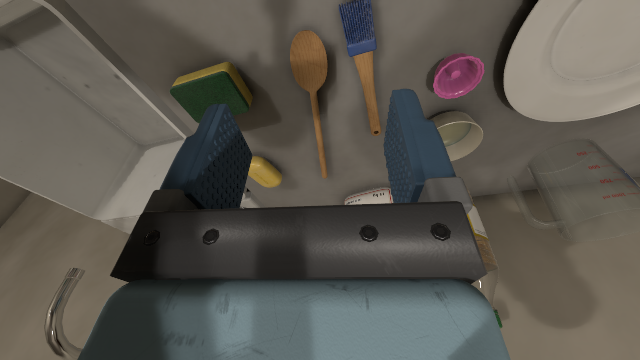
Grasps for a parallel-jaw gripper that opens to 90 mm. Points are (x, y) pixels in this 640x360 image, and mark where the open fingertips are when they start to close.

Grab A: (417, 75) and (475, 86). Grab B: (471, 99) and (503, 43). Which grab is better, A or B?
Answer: A

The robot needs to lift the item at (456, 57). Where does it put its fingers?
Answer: [[423, 88], [487, 48]]

